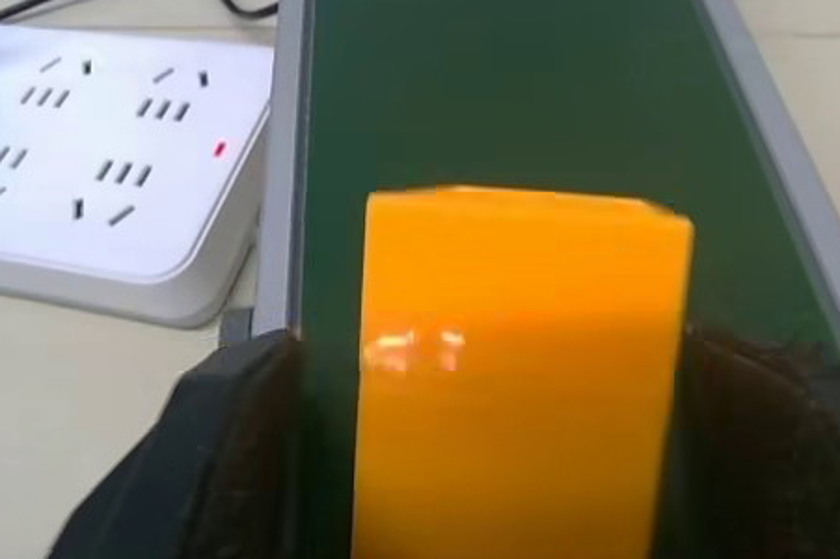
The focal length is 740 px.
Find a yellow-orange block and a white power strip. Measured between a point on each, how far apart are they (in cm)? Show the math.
Yellow-orange block: pixel (509, 414), depth ~ 8.6 cm
White power strip: pixel (45, 172), depth ~ 23.7 cm
Offset across the image ~ 14.4 cm
Depth offset = 23.7 - 8.6 = 15.1 cm
Straight-line distance = sqrt(offset across the image**2 + depth offset**2) = sqrt(14.4**2 + 15.1**2) = 20.9 cm
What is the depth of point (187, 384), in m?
0.083
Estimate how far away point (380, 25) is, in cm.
14.9
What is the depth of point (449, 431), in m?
0.087
